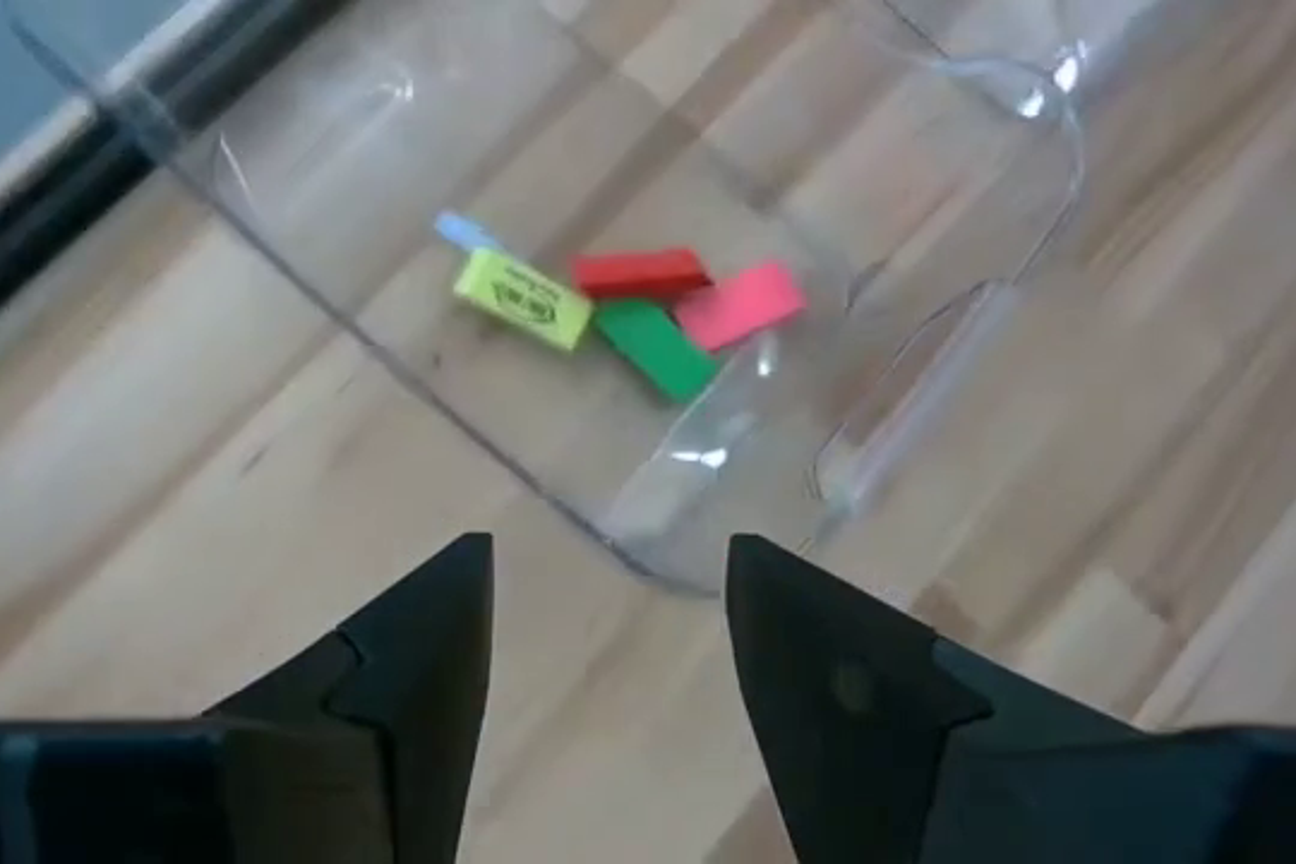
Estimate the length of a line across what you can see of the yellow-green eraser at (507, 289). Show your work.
Real size ≈ 5.1 cm
Edge pixels: (467, 267), (583, 330)
Size in pixels = √((583 - 467)² + (330 - 267)²) = 132 px
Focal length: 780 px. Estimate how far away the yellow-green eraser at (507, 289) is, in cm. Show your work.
Distance = focal length · real size / size in pixels = 780 · 5.1 / 132 = 30.1 cm
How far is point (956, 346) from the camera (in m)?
0.304
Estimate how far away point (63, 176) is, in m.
0.289
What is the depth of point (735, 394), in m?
0.296
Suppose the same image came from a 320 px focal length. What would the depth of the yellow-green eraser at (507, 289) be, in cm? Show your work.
Distance = focal length · real size / size in pixels = 320 · 5.1 / 132 = 12.4 cm
